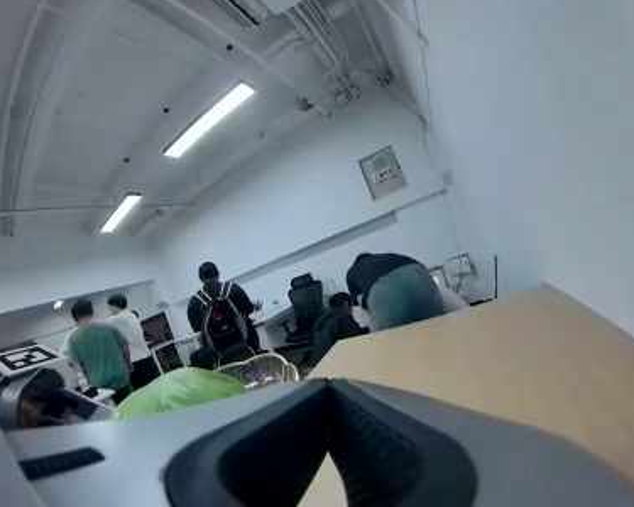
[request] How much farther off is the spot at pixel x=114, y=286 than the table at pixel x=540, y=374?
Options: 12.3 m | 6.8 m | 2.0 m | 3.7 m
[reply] 3.7 m
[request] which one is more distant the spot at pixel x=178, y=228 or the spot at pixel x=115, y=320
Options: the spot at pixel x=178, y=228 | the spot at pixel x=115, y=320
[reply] the spot at pixel x=178, y=228
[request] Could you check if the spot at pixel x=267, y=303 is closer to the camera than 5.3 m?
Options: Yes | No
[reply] Yes
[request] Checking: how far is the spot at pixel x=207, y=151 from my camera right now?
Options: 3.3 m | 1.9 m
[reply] 3.3 m
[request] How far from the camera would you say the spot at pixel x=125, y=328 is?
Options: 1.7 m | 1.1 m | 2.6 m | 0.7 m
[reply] 2.6 m
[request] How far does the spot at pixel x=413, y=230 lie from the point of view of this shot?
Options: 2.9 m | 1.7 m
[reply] 2.9 m
